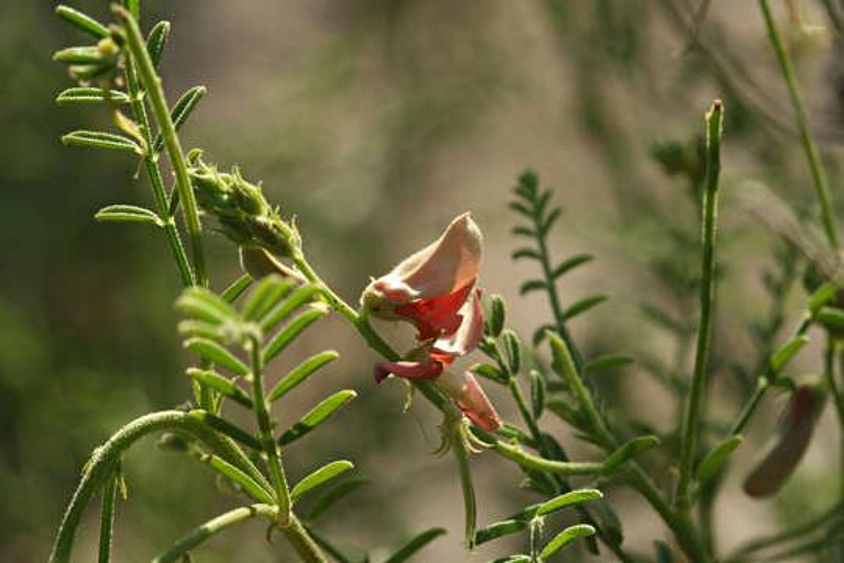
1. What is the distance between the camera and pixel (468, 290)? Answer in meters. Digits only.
0.135
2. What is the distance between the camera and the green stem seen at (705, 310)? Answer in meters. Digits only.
0.137
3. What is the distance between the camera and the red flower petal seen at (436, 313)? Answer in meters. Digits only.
0.136
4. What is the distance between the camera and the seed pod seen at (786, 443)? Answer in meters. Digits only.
0.159
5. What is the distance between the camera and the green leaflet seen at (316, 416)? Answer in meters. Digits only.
0.130
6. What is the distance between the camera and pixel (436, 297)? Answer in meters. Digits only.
0.135
